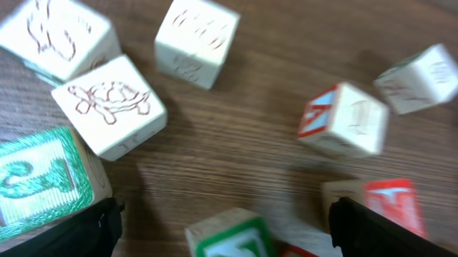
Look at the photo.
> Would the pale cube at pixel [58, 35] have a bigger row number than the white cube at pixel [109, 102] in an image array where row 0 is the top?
no
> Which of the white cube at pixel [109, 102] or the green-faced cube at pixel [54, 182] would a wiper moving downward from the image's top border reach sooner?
the white cube
